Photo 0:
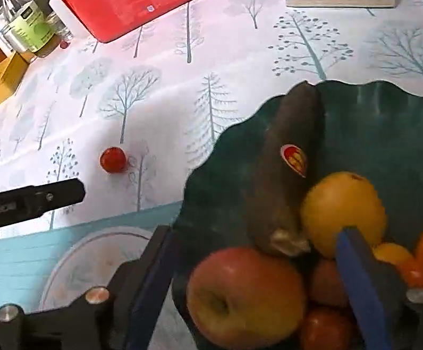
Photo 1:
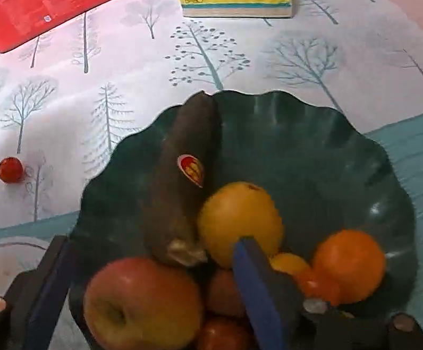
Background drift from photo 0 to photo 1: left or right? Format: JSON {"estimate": "left"}
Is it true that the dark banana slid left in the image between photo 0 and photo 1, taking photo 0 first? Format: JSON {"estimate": "yes"}
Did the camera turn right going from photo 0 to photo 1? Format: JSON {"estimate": "yes"}
